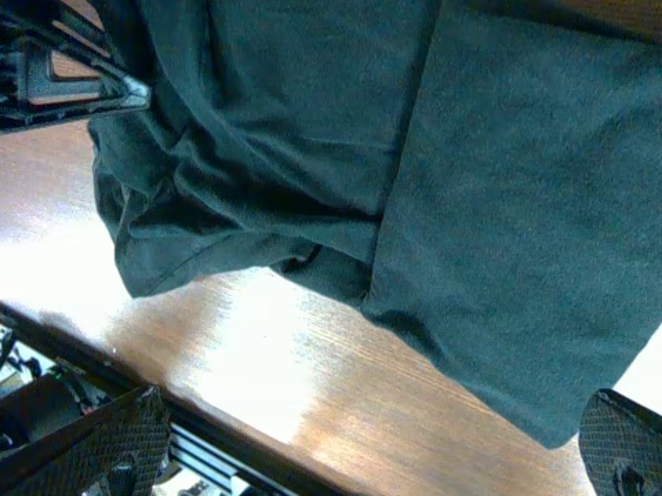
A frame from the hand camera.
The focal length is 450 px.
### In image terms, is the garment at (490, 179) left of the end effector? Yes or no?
No.

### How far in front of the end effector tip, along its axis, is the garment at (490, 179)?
About 13.8 centimeters.

